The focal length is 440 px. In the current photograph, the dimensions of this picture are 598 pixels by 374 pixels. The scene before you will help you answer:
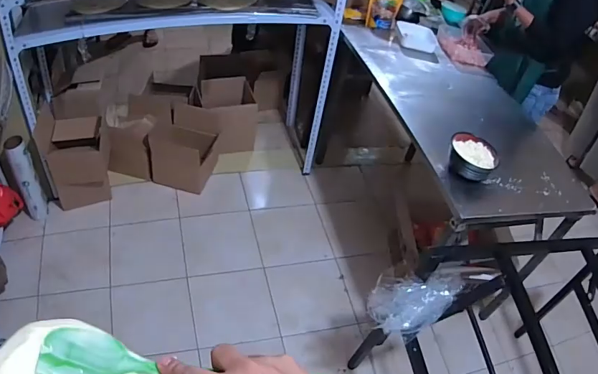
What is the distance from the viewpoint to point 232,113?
75.18 inches

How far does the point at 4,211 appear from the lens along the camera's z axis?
1403 mm

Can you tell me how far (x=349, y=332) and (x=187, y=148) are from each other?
3.201ft

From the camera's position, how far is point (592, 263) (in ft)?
3.577

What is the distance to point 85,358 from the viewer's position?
329 mm

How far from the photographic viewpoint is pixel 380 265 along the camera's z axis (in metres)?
1.765

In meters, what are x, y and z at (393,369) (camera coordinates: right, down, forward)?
(0.344, 0.633, 1.442)

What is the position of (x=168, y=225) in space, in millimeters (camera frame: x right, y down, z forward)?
(-531, 150, 1739)

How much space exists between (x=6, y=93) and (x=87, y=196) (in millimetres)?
646

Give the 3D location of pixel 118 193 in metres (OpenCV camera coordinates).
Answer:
(-0.759, 0.011, 1.758)

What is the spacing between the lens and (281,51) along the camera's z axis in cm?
260.9

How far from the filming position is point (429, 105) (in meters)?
1.342

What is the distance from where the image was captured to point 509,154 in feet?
4.027

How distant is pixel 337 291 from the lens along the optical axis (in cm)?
161.4
